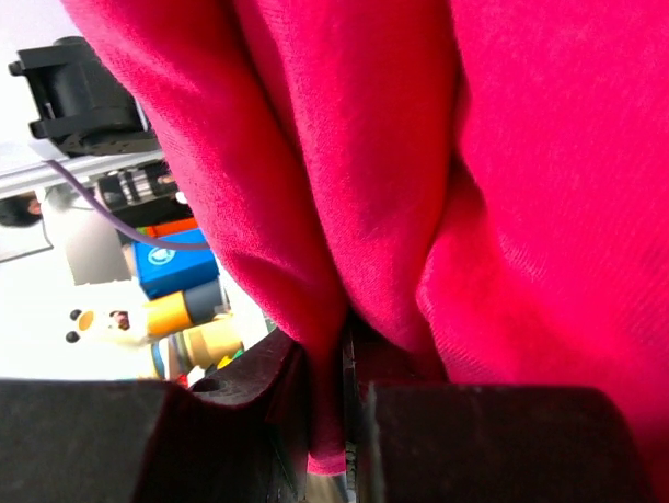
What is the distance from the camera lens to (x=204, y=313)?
9.145ft

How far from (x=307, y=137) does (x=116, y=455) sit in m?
0.055

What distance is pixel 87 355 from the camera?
2617 millimetres

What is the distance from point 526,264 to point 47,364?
313.6cm

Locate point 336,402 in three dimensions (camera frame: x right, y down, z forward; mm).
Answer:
(0, 14, 40)

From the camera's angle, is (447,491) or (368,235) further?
(368,235)

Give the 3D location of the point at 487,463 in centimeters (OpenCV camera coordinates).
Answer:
(1.1, 1.5, 3.0)

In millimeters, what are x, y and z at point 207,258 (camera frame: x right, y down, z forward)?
(-845, 43, 2888)

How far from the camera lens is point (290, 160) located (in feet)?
0.276

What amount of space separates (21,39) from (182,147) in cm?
65.9

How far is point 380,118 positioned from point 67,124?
13.47 inches

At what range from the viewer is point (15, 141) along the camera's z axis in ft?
1.066

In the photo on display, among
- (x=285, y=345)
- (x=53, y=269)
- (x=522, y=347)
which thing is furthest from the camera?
(x=53, y=269)

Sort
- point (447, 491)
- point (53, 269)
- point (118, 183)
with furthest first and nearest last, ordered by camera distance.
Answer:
point (53, 269)
point (118, 183)
point (447, 491)

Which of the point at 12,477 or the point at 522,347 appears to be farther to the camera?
the point at 522,347

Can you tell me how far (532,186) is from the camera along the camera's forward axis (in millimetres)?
56

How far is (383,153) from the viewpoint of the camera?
0.229ft

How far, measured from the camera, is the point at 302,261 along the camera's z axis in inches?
3.61

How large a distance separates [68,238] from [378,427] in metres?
1.056

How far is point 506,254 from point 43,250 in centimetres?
347.0

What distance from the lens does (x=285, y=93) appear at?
0.075 m

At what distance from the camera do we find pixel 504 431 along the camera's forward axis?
31 mm

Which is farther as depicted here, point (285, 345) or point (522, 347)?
point (285, 345)
